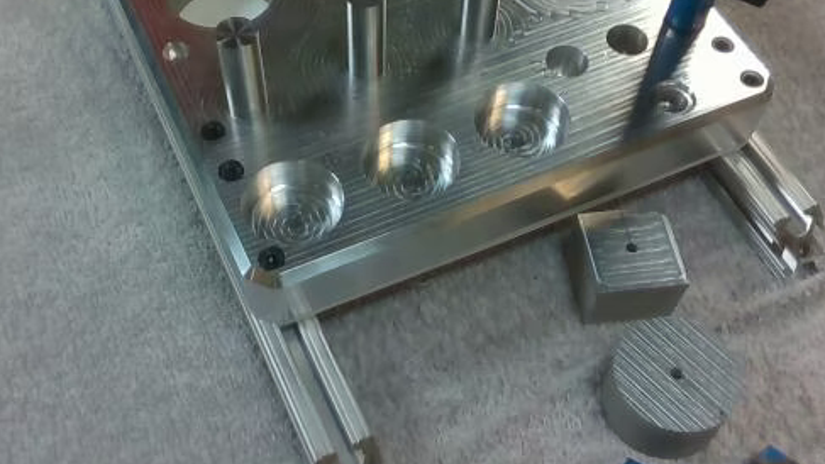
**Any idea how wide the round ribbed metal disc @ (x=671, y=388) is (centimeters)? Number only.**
5

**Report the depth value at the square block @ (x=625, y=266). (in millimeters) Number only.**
412

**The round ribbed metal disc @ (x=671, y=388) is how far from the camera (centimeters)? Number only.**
39

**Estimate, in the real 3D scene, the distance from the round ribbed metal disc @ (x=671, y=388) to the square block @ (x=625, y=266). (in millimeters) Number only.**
53

